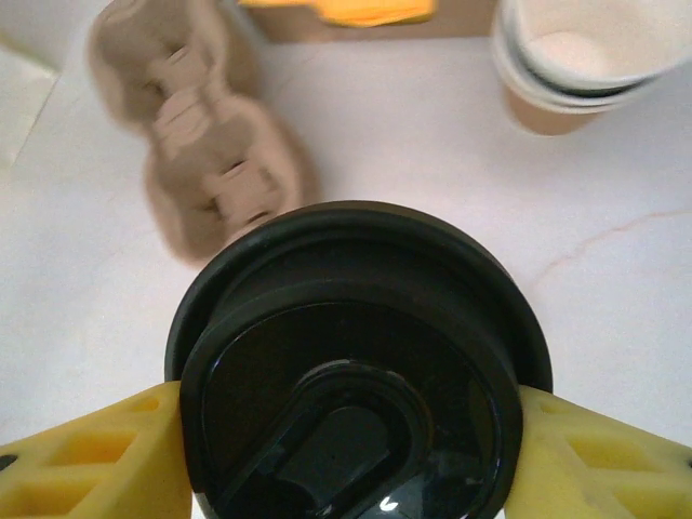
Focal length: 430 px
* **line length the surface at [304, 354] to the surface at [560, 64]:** 18 centimeters
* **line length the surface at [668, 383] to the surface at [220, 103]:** 36 centimeters
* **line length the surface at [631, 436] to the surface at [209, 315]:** 8 centimeters
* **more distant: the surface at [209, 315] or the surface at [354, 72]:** the surface at [354, 72]
